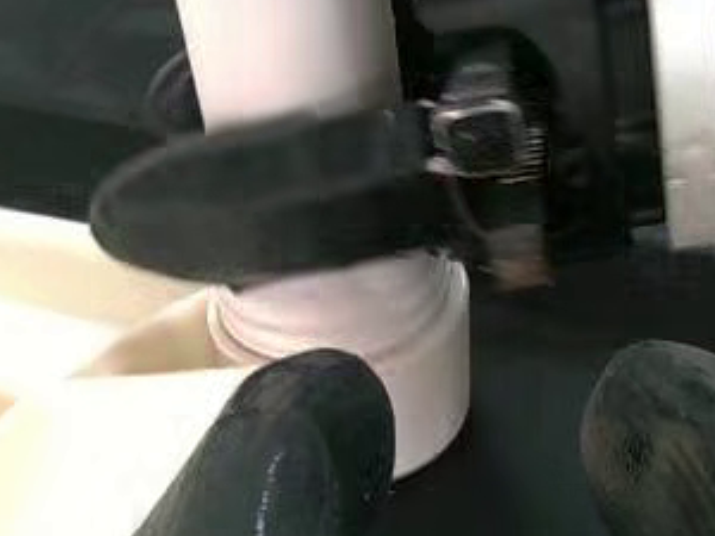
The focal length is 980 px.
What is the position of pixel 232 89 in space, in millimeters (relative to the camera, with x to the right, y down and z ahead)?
(-19, -28, 154)

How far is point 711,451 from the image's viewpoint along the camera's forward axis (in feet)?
0.222

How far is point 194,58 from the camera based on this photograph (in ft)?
0.515

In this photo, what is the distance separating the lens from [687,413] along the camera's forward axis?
7.2 cm

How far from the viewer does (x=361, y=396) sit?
0.308 feet

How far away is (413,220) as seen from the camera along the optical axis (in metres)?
0.148

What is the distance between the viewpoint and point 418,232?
0.150m

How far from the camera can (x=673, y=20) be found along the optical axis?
13.1 cm

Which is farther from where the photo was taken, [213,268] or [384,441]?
[213,268]

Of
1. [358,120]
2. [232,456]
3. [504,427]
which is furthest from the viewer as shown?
[504,427]

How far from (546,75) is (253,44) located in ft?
0.144

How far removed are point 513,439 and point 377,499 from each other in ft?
0.400

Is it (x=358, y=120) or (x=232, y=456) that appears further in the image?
(x=358, y=120)

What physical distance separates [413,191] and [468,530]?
86 millimetres

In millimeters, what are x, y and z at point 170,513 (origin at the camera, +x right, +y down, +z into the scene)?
(-14, 18, 71)

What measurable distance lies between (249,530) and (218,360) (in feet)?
0.434

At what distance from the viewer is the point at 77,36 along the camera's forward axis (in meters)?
0.403

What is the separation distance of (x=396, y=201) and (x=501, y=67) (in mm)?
25

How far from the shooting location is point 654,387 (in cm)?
7.9

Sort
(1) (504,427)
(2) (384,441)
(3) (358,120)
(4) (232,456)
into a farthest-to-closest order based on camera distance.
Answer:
(1) (504,427) > (3) (358,120) > (2) (384,441) > (4) (232,456)

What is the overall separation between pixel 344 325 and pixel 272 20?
0.181 ft

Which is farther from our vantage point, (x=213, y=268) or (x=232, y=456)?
(x=213, y=268)

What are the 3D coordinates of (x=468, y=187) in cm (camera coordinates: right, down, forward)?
(1.6, -1.2, 14.3)
